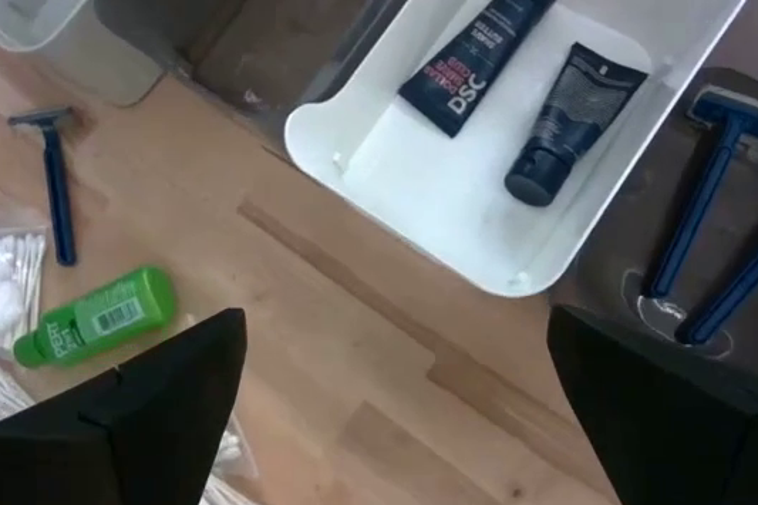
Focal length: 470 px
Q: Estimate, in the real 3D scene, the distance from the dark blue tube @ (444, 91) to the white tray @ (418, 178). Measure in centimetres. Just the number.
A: 5.4
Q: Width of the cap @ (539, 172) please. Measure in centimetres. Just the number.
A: 2.7
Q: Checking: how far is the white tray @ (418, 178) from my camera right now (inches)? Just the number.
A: 11.1
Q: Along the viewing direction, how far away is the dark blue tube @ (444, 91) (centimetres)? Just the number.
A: 27.9
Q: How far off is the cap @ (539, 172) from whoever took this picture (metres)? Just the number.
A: 0.243
